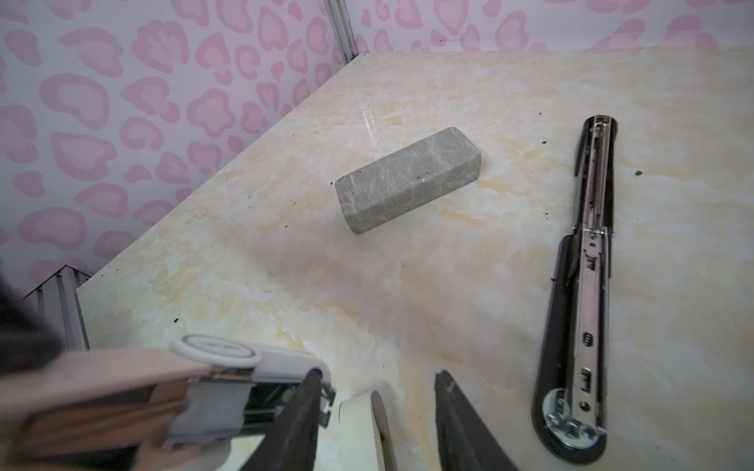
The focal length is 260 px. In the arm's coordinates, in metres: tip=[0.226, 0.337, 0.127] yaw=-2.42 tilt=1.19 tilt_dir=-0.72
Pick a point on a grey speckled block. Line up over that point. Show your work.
Grey speckled block: at (436, 165)
Where the gripper would land: (424, 428)
Offset right in the image ~ 0.046 m
Offset up in the image ~ 0.214 m
Image right, in the arm's axes = (cos(yaw), sin(yaw)) = (cos(-2.42), sin(-2.42)) = (-0.751, -0.661)
Image up, in the arm's axes = (-sin(yaw), cos(yaw)) = (0.661, -0.751)
Move = offset right * image right + offset up * image up = 0.046 * (-0.751, -0.661) + 0.214 * (0.661, -0.751) = (0.107, -0.191) m
New position = tip + move = (0.226, 0.337) + (0.107, -0.191) = (0.333, 0.146) m
Length of the move = sqrt(0.107**2 + (-0.191)**2) = 0.219 m
Lined up before moving (within 0.02 m)? 0.219 >= 0.02, so no
